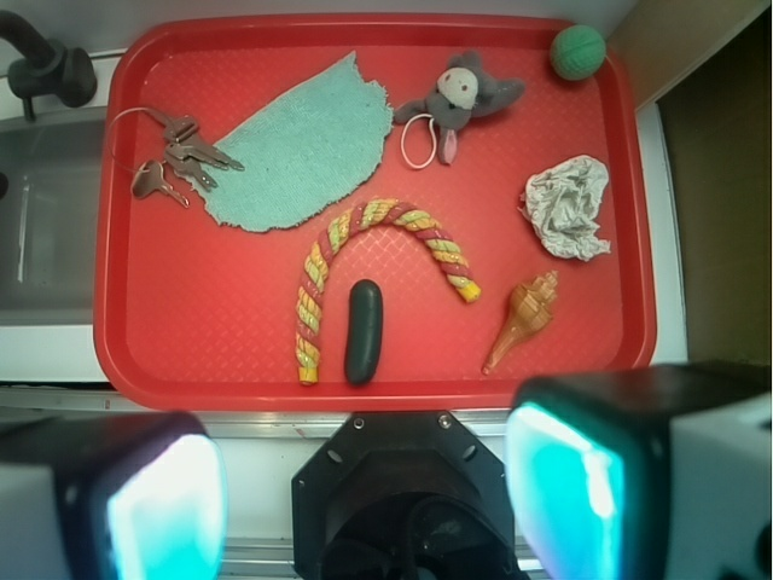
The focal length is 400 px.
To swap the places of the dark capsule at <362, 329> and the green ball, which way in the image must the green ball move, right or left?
left
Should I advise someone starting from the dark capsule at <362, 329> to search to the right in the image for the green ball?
yes
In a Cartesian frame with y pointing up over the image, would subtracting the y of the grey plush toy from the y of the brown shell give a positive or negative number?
negative
